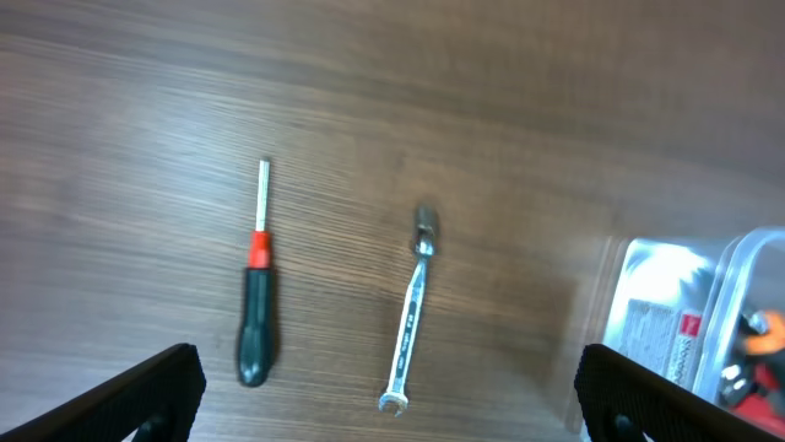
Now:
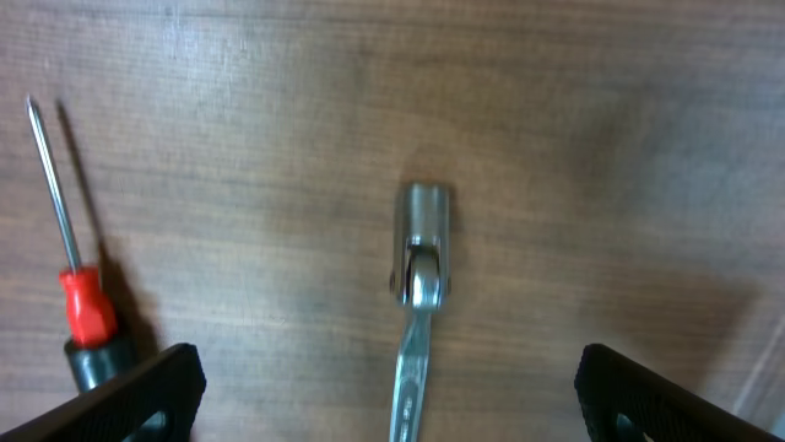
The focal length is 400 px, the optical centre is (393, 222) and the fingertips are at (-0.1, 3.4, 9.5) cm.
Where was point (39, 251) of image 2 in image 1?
[238, 224]
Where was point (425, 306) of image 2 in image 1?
[425, 253]
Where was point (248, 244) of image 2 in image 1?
[338, 232]
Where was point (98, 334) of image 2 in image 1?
[262, 264]
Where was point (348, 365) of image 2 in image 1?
[377, 305]
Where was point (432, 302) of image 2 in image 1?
[428, 253]
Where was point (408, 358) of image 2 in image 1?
[414, 288]
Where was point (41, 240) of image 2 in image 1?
[240, 218]
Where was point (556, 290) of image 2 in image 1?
[483, 271]
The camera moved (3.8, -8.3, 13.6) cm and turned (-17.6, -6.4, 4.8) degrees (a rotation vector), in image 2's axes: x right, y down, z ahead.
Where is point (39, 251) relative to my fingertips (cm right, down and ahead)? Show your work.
In image 1: (238, 224)
Lens distortion: small
With the camera's turn undone = (238, 224) rotated by (17.6, 6.4, -4.8) degrees = (278, 111)
Shift in x = 278 - 39 = 239 px
Pixels from centre = 278 - 393 = -115 px
Depth = (focal length * move right - pixels from centre * move ahead) / shift = (400 * 3.8 - (-115) * 13.6) / 239 = (1520 - (-1564)) / 239 = 3084 / 239 = 12.9 cm
Right of the camera ≈ -11.6 cm
Down from the camera ≈ 0.9 cm
Offset = (right, down, depth) - fingertips = (-11.6, 0.9, 12.9) - (-0.1, 3.4, 9.5) = (-11.5, -2.5, 3.4) cm
Would closing now pinch that exact spot? no
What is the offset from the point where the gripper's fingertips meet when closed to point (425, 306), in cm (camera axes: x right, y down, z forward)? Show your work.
In image 1: (425, 253)
Lens distortion: small
With the camera's turn undone = (425, 253) rotated by (17.6, 6.4, -4.8) degrees = (470, 123)
Shift in y = 123 - 306 = -183 px
Pixels from centre = 123 - 222 = -99 px
Depth = (focal length * move down - pixels from centre * move ahead) / shift = (400 * (-8.3) - (-99) * 13.6) / (-183) = (-3320 - (-1346.4)) / (-183) = -1973.6 / (-183) = 10.8 cm
Right of the camera = (x - centre x) * depth / focal length = (425 - 393) * 10.8 / 400 = 0.9 cm
Down from the camera = (y - centre y) * depth / focal length = (306 - 222) * 10.8 / 400 = 2.3 cm
Offset = (right, down, depth) - fingertips = (0.9, 2.3, 10.8) - (-0.1, 3.4, 9.5) = (1.0, -1.1, 1.3) cm
Would closing now pinch that exact spot? no
